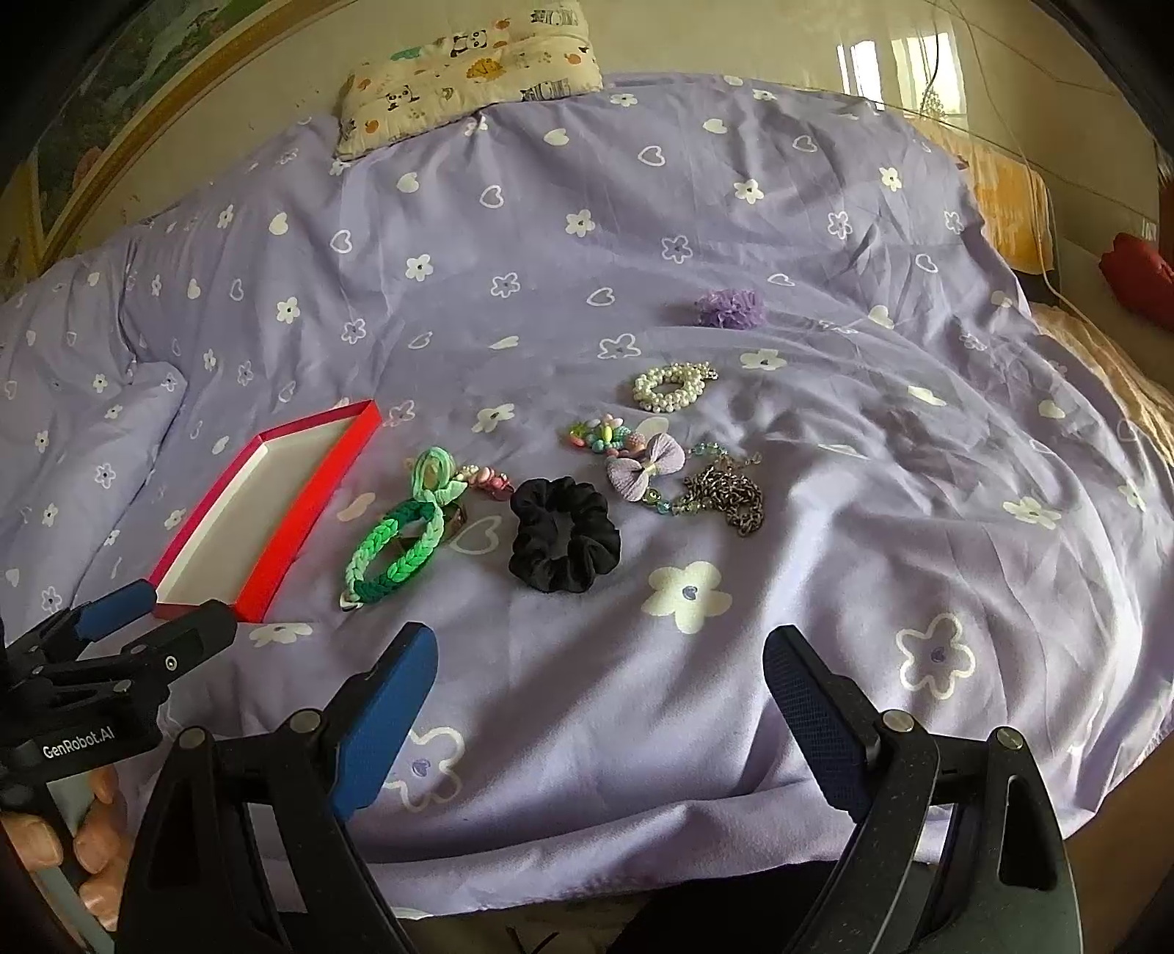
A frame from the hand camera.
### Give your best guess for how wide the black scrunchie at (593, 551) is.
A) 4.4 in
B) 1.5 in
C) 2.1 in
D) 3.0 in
C

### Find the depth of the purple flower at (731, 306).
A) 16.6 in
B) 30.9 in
A

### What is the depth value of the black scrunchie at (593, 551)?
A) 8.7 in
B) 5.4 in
A

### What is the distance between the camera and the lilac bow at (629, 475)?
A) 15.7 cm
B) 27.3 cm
B

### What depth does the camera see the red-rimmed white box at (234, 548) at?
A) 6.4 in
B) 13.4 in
B

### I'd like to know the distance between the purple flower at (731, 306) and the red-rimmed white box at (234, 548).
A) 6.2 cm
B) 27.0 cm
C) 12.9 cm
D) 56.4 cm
D

